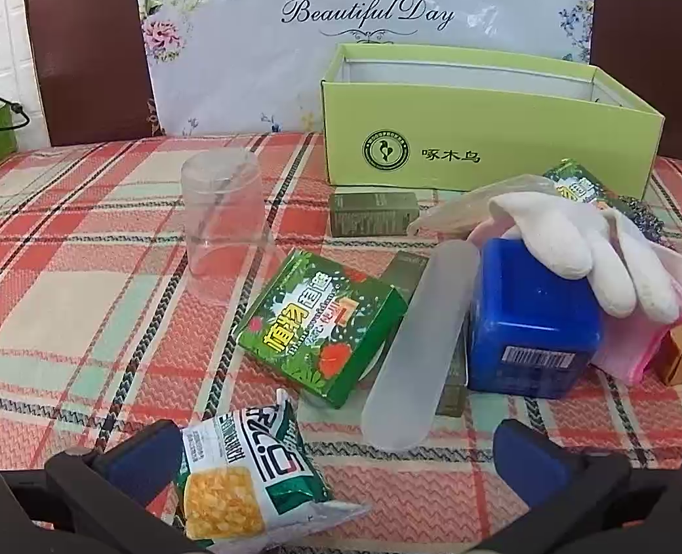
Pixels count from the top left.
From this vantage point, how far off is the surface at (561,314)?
approximately 190 mm

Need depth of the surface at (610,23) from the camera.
approximately 419 mm

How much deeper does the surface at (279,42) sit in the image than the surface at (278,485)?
approximately 311 mm

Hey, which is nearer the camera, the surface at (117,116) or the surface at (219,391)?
the surface at (219,391)

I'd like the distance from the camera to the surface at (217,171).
approximately 253 mm

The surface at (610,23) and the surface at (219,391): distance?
approximately 520 mm

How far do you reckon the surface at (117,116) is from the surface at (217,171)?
approximately 366 mm

